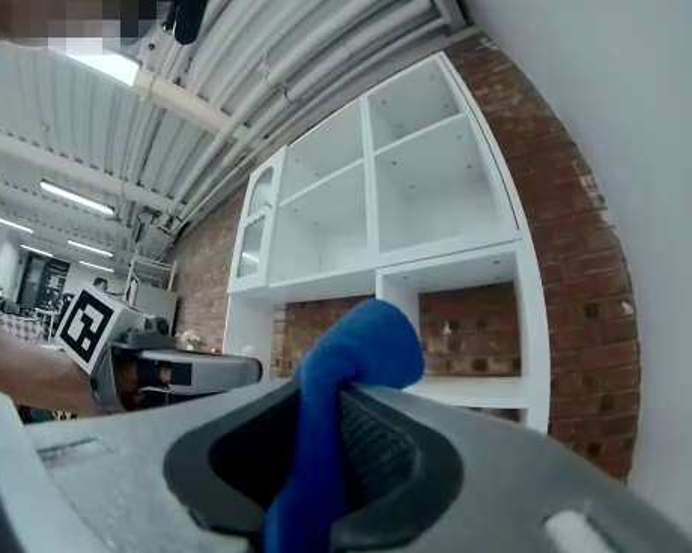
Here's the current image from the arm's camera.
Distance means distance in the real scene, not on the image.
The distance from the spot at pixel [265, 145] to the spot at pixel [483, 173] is 1.66 metres.
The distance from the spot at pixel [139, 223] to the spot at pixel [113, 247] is 1.55 metres.
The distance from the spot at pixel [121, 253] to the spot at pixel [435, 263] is 5.98 metres.
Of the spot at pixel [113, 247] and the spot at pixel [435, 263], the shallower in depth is the spot at pixel [435, 263].
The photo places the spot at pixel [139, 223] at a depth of 2.98 metres.
